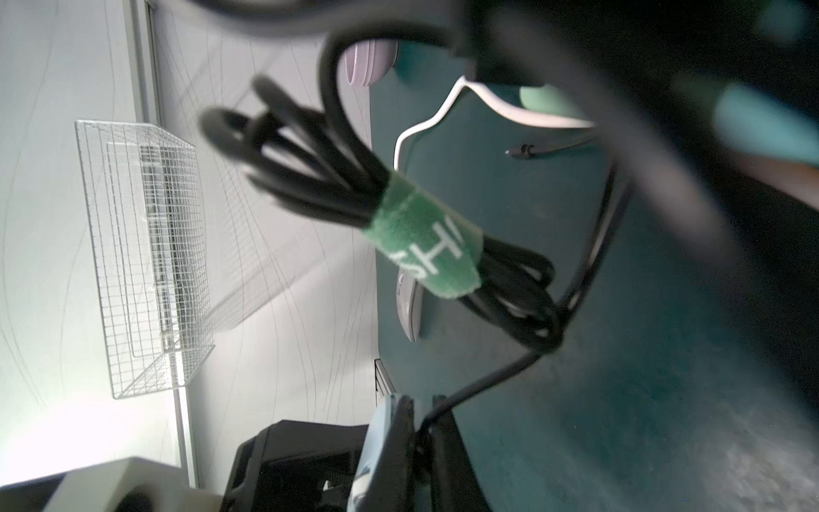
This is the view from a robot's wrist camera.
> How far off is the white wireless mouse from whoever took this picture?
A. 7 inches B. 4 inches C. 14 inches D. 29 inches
C
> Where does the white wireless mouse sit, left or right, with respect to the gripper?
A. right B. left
B
